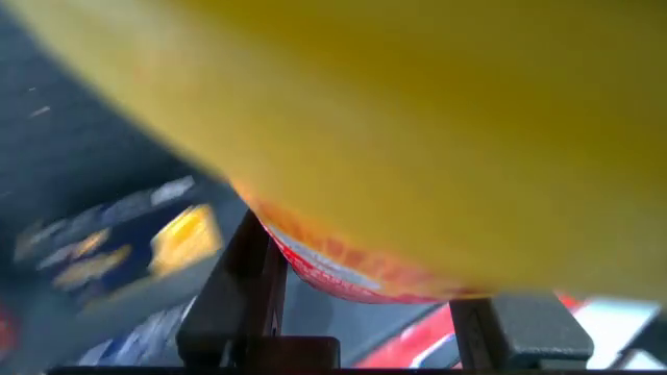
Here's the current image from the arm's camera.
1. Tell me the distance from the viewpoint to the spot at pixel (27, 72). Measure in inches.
12.3
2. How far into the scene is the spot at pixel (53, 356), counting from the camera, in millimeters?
328
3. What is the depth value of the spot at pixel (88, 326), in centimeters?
35.0
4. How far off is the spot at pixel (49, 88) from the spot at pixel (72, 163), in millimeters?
86
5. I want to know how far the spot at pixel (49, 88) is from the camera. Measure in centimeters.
32.7
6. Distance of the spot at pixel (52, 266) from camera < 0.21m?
No
